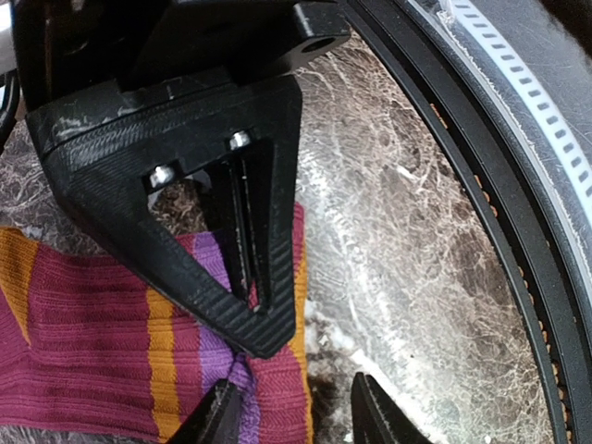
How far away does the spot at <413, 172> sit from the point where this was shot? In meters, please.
0.136m or so.

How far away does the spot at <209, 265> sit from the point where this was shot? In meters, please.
0.110m or so.

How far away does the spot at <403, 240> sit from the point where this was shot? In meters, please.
0.126m or so.

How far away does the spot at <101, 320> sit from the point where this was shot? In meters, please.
0.100m or so.

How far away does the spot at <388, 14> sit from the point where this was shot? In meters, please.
0.169m or so.

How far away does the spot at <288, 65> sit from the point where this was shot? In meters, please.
0.067m or so.

